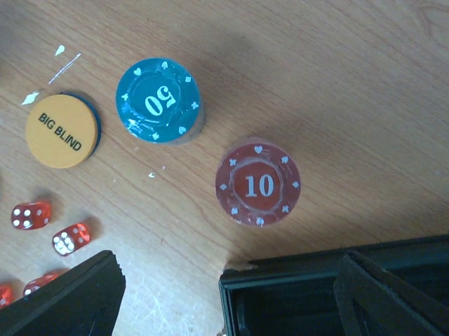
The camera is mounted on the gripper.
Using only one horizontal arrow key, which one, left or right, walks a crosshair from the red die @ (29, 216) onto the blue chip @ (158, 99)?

Right

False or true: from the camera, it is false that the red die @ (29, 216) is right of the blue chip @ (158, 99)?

True

